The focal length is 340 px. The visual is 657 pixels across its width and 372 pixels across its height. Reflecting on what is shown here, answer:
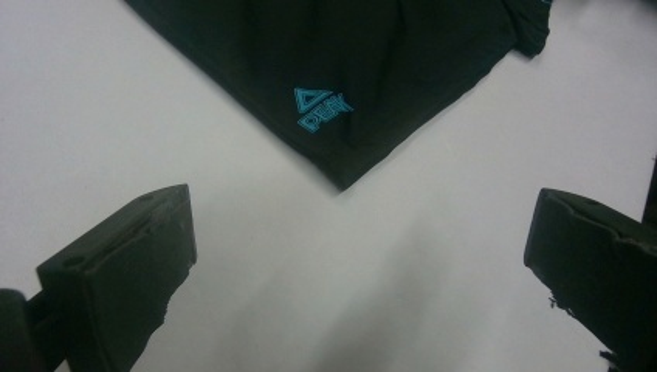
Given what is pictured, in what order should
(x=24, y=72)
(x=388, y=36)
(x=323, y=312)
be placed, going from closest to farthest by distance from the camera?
1. (x=323, y=312)
2. (x=24, y=72)
3. (x=388, y=36)

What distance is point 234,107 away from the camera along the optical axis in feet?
0.565

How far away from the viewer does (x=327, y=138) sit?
0.167 metres

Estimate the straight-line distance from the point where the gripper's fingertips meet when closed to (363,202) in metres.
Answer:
0.043

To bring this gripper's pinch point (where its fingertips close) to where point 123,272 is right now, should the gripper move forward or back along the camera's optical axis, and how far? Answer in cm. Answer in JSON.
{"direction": "back", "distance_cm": 5.1}

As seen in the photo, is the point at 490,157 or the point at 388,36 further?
the point at 388,36

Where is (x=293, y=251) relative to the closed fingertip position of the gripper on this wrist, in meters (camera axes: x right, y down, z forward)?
(-0.024, 0.020, 0.024)

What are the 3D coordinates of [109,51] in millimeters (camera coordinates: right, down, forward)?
(-117, -72, 178)

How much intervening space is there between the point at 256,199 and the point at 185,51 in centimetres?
10.3

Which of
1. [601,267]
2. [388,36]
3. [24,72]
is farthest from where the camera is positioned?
[388,36]

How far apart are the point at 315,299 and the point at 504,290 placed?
8.3cm

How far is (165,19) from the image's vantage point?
195mm

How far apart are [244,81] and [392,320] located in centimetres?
13.6

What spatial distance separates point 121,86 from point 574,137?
10.35 inches

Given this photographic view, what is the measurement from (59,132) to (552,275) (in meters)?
0.191

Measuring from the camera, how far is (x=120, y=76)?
170 mm

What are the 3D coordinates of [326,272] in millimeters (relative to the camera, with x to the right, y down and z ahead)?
(0, 35, 134)

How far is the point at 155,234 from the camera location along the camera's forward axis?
7.3 centimetres

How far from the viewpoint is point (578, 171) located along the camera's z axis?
0.193 metres

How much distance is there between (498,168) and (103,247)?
0.183 meters

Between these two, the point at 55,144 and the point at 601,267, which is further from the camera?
the point at 55,144

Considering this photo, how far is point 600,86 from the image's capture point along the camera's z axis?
0.812 feet

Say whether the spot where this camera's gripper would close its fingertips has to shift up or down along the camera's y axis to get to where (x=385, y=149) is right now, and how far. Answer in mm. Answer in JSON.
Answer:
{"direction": "up", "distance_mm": 25}

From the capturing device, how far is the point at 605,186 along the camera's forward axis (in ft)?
0.623

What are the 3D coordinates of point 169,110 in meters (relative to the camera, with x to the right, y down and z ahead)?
(-0.077, -0.037, 0.164)

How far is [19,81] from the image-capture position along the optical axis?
6.22 inches

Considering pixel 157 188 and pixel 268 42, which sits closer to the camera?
pixel 157 188
